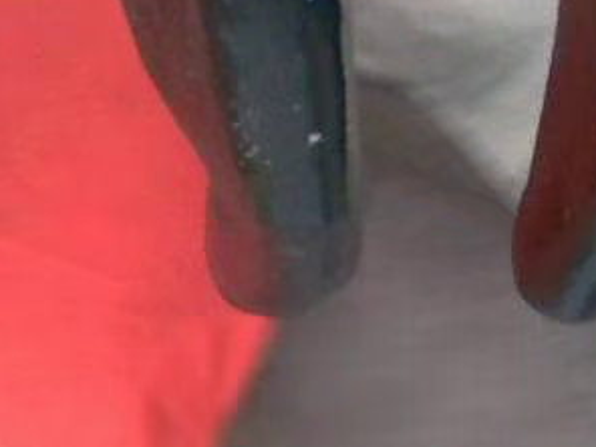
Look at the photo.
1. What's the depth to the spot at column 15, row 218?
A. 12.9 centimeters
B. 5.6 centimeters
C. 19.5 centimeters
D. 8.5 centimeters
C
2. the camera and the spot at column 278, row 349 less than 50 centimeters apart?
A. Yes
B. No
A
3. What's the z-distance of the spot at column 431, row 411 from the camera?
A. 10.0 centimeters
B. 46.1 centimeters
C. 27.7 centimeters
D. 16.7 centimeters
C
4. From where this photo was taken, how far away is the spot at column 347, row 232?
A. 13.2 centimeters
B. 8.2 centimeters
B
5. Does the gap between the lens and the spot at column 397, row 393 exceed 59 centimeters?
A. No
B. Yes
A
